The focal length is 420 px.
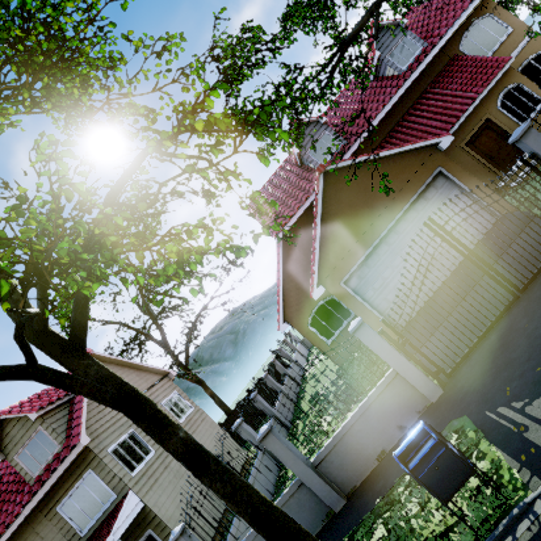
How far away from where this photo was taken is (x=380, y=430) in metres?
10.1

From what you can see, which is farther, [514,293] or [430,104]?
[430,104]

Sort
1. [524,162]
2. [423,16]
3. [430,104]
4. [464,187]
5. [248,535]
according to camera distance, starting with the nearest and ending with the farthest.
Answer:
[524,162], [248,535], [464,187], [430,104], [423,16]

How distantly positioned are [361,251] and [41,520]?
15192mm

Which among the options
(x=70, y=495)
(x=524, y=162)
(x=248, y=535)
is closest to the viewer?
(x=524, y=162)

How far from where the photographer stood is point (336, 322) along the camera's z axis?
802 inches

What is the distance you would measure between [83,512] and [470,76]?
2317 cm

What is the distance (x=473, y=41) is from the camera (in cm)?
1882

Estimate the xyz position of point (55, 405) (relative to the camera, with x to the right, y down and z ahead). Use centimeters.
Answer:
(-827, 510, 1699)

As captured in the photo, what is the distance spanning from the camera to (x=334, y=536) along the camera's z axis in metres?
9.54

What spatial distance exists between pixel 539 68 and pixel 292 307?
1609cm

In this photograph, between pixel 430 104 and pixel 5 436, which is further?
pixel 430 104

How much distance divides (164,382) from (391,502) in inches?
667

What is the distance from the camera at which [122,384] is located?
7860 mm

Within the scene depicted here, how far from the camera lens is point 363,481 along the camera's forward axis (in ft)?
33.4

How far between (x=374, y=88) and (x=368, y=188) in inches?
379

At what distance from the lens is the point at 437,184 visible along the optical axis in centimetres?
1380

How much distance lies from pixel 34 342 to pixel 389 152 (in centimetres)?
1131

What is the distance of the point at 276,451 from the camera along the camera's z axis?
1034cm

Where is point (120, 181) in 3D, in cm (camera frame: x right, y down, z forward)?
(-315, -191, 880)

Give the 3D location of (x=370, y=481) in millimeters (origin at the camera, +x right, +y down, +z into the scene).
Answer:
(2273, 4659, 9816)

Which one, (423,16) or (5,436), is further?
(423,16)

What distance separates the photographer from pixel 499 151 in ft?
55.9
